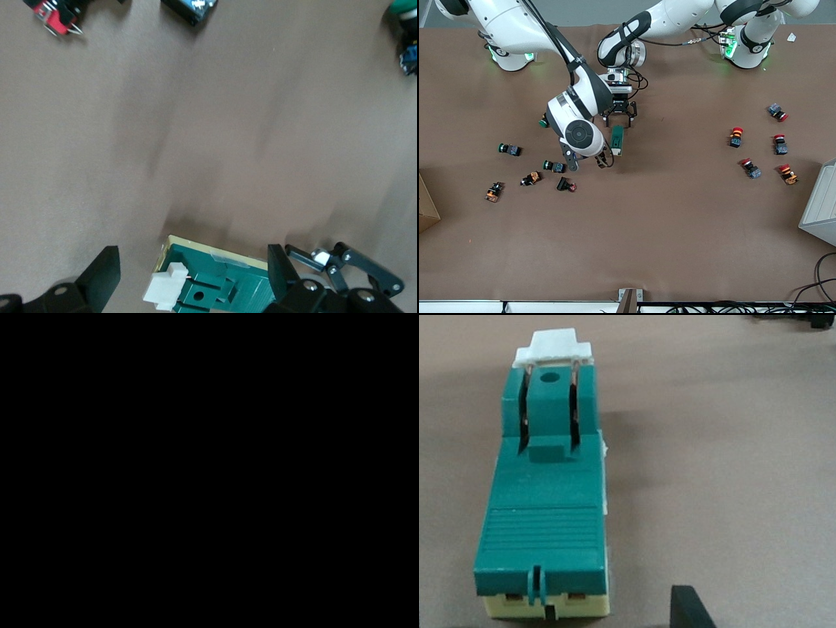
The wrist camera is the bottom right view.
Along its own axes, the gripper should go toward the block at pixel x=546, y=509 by 0.1 centimetres to the right and 4.1 centimetres up.
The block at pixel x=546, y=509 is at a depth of 15.5 centimetres.
